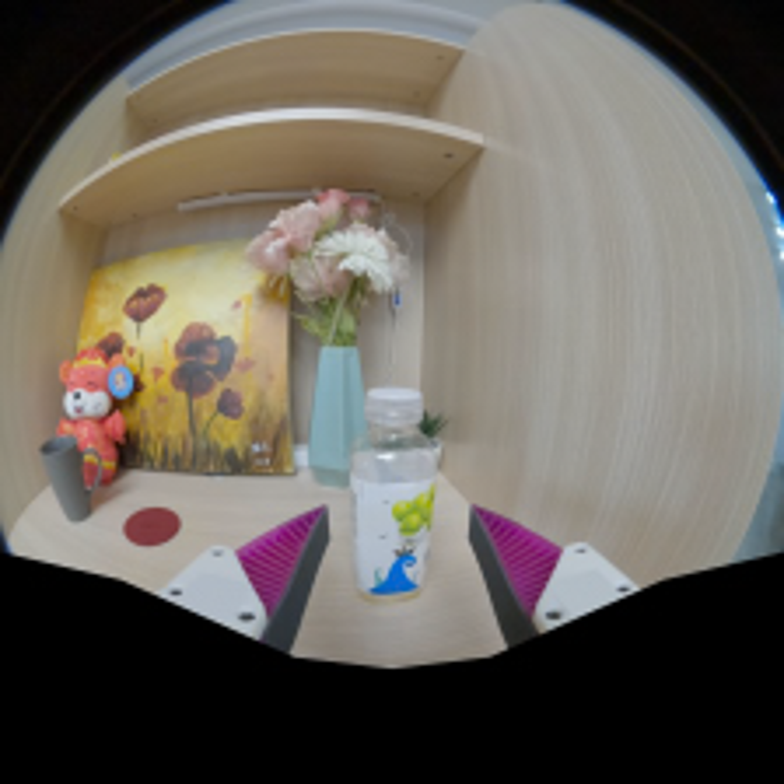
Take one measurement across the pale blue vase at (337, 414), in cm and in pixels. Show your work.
Physical size ≈ 19.4 cm
Endpoints: (337, 348), (337, 484)
Size in the image = 484 - 348 = 136 px
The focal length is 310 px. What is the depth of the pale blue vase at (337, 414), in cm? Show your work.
Depth = focal length · physical size / size in the image = 310 · 19.4 / 136 = 44.2 cm
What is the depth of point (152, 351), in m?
0.397
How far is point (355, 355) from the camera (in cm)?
41.2
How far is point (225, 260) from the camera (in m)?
0.432
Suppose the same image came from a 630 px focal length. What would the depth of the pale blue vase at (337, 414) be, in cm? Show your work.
Depth = focal length · physical size / size in the image = 630 · 19.4 / 136 = 89.9 cm
